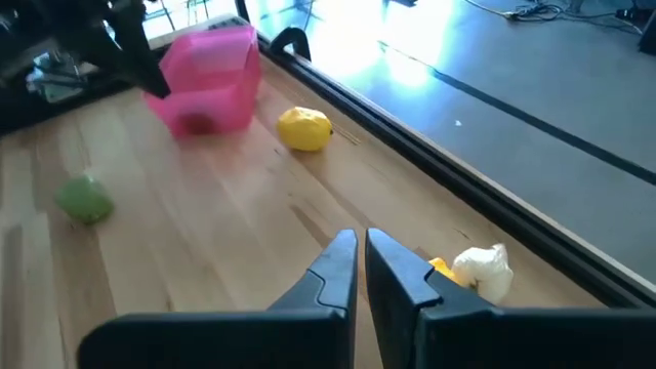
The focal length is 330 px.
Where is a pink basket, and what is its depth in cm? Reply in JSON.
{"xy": [210, 60], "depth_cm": 53.0}
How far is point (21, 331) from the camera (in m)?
0.283
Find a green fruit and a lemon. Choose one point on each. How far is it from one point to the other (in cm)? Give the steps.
Green fruit: at (83, 200), depth ≈ 34.1 cm
Lemon: at (303, 126), depth ≈ 37.2 cm
Difference in the image plane ≈ 23.9 cm
Depth difference = 37.2 − 34.1 = 3.1 cm
Straight-line distance = √(difference in the image plane² + depth difference²) = √(23.9² + 3.1²) = 24.1 cm
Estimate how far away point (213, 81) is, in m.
0.534
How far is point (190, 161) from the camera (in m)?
0.413
